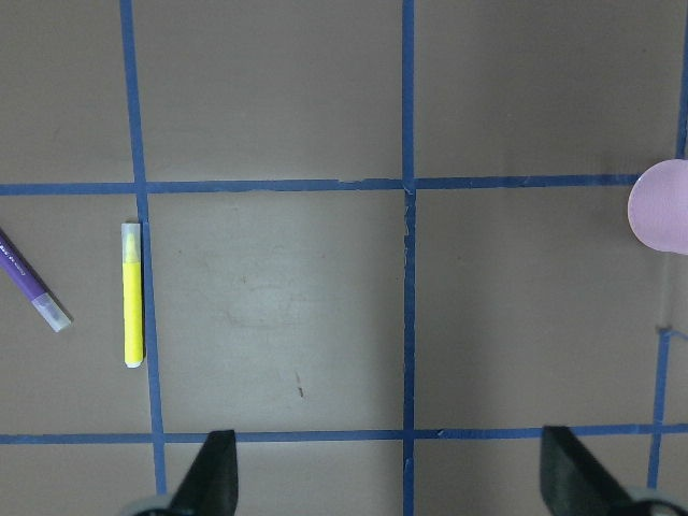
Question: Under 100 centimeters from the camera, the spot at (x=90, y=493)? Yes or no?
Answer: yes

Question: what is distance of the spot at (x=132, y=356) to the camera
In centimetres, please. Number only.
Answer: 45.9

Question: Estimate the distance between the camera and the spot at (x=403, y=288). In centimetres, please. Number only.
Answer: 46.1

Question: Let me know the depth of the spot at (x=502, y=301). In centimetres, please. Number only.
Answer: 46.2

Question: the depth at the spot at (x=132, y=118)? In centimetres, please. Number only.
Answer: 44.0

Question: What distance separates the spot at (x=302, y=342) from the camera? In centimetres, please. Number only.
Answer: 46.8

